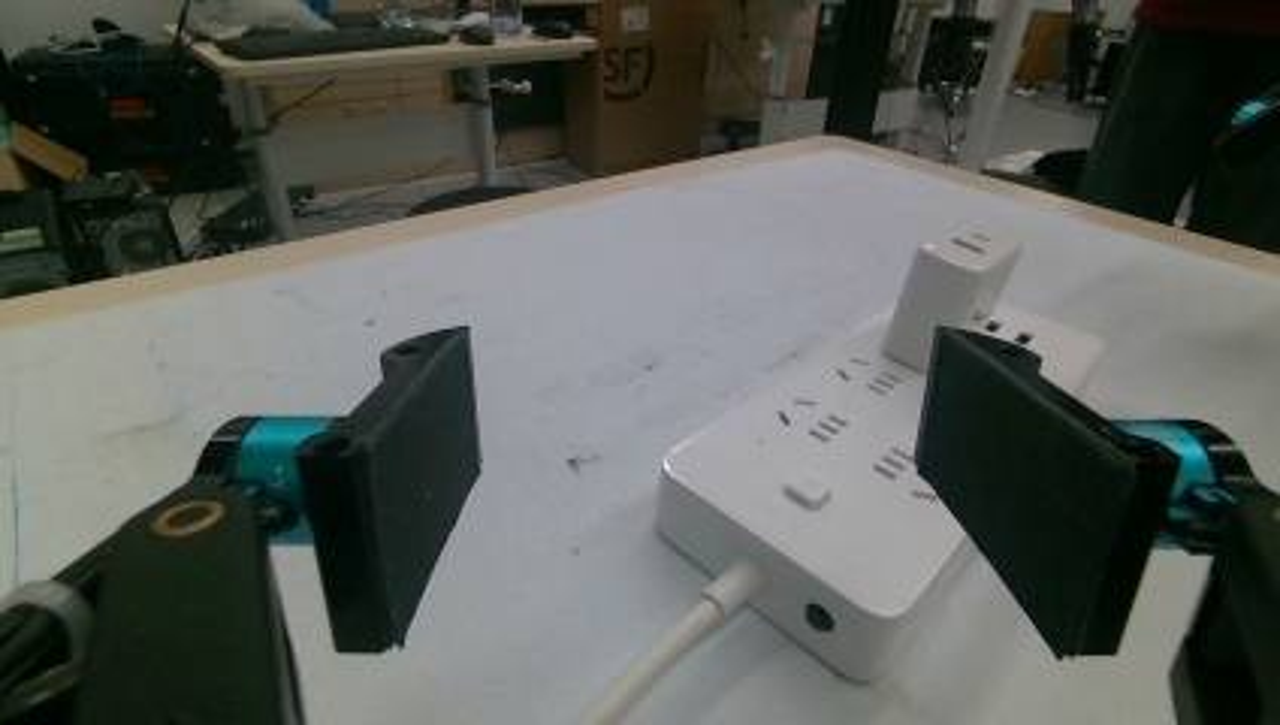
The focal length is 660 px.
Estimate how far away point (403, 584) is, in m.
0.078
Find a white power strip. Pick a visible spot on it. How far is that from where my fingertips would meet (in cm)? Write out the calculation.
Where the fingertips would meet: at (698, 374), depth: about 11.2 cm
White power strip: at (792, 490), depth: about 20.4 cm
Ahead = object depth - fingertip depth = 20.4 - 11.2 = 9.2 cm
Right of the fingertips: about 3.7 cm
Down from the fingertips: about 3.8 cm
Distance = sqrt(ahead^2 + right^2 + down^2) = sqrt(9.2^2 + 3.7^2 + 3.8^2) = 10.6 cm
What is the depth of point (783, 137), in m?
2.346
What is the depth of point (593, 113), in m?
2.599
